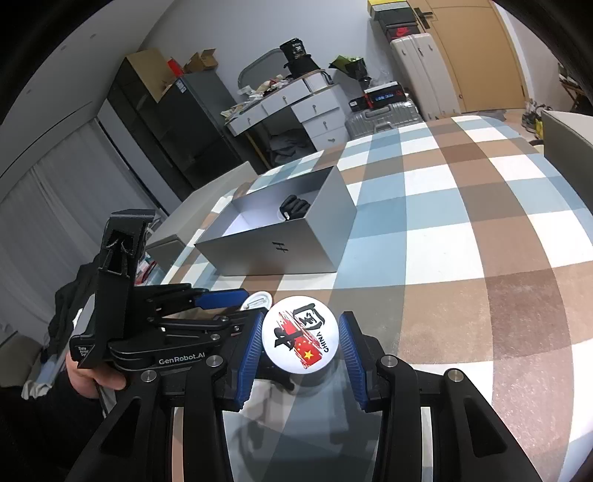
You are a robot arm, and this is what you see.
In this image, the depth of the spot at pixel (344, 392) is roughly 12.7 cm.
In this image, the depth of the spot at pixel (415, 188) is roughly 23.8 cm.
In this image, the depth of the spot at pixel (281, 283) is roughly 23.8 cm.
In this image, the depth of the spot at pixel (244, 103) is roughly 162.2 cm.
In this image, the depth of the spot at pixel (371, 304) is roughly 16.6 cm.
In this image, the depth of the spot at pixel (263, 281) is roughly 25.7 cm.
